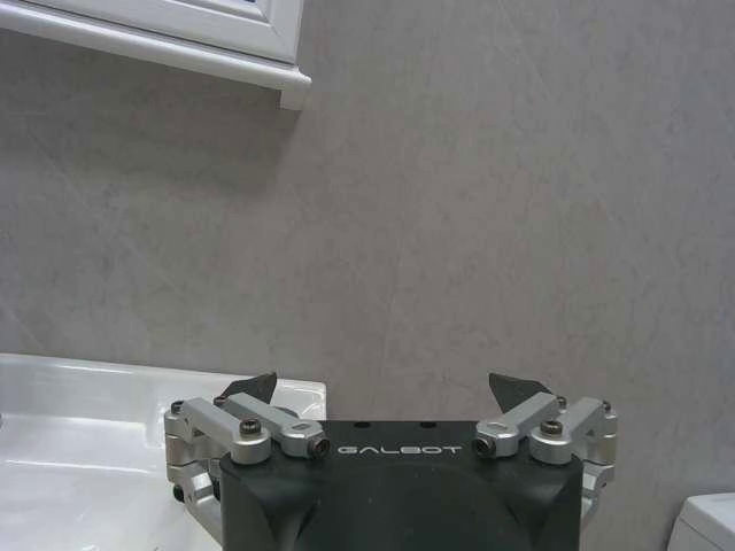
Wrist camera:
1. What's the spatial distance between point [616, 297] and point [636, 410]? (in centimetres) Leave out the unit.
19.8
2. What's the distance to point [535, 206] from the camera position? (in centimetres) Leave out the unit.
65.7
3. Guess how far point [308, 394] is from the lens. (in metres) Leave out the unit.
0.611
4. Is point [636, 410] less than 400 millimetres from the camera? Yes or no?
no
